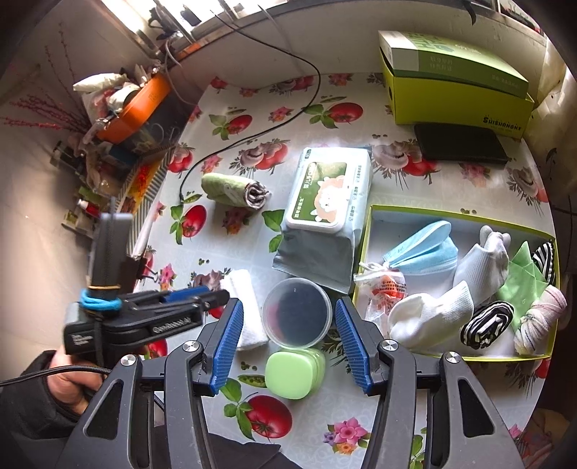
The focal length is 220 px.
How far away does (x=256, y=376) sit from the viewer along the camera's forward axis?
0.822ft

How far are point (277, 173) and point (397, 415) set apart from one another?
353 millimetres

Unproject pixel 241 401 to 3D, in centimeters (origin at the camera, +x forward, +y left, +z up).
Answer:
(24.3, 6.4, -21.3)

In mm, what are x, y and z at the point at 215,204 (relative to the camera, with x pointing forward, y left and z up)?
(384, 133, 74)

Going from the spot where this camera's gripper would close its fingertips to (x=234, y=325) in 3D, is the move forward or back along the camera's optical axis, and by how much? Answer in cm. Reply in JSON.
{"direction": "back", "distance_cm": 3.0}

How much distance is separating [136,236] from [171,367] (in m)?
0.54

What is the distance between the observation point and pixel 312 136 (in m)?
0.36

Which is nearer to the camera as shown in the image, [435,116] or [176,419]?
[176,419]

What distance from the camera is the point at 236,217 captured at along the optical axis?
352mm

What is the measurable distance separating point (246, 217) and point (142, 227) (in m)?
0.33

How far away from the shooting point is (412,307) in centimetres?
16.7

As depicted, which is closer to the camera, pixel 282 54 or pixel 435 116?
pixel 435 116

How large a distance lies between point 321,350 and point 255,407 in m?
0.12

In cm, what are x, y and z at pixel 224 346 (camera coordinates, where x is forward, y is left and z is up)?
(8.1, 2.6, -4.1)

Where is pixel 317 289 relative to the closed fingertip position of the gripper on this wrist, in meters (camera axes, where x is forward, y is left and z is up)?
(0.074, -0.026, -0.005)

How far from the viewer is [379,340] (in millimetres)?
80

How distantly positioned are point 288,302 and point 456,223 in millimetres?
210

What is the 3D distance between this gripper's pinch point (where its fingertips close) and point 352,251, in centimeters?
10.6

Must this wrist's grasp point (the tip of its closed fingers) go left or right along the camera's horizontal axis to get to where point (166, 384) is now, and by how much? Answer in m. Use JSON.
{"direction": "left", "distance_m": 0.041}

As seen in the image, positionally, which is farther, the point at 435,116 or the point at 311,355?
the point at 435,116

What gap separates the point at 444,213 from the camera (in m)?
0.20

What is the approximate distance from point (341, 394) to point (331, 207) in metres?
0.21

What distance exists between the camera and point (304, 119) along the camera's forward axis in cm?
38.0

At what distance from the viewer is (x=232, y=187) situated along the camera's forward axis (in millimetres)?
305

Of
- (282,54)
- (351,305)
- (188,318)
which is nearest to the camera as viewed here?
(351,305)

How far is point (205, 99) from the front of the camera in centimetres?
44.8

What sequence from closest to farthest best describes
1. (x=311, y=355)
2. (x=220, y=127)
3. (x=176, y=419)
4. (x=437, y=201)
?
(x=176, y=419) → (x=311, y=355) → (x=437, y=201) → (x=220, y=127)
